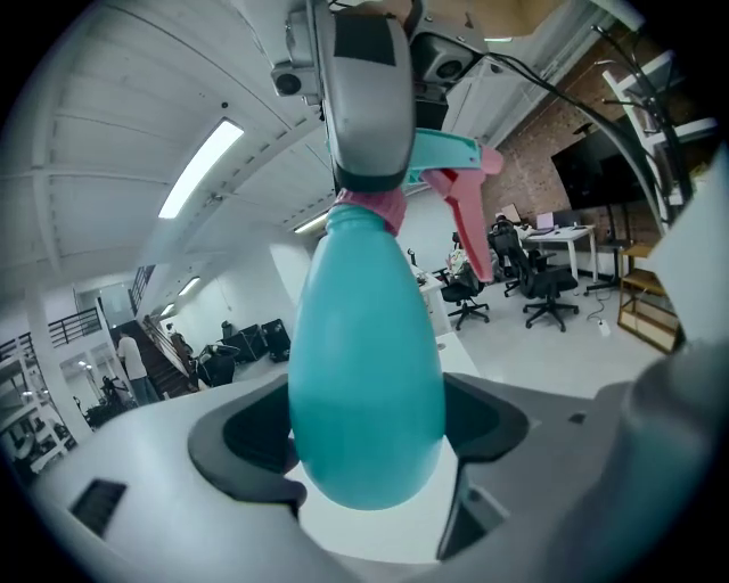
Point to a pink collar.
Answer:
(376, 210)

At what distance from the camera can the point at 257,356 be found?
3.388 m

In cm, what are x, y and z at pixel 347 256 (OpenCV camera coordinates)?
(-0.6, -1.3, 6.3)

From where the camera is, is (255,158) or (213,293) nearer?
(255,158)

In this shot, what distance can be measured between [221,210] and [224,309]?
8.916 feet

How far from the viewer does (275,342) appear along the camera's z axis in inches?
141.48

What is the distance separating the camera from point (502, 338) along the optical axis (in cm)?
171.7

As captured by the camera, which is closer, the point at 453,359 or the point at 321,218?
the point at 453,359

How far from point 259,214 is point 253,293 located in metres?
1.759

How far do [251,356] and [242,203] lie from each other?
3168mm

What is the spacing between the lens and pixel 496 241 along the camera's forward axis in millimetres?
2320

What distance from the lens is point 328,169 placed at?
104.26 inches

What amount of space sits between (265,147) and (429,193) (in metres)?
4.798

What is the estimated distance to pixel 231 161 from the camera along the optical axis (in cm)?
150.3

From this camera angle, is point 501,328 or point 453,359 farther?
point 501,328

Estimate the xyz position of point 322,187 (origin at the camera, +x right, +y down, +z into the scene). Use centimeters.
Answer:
(-84.3, -217.3, 319.8)

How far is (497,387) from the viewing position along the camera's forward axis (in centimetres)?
5.2

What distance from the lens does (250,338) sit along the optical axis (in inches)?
133.24
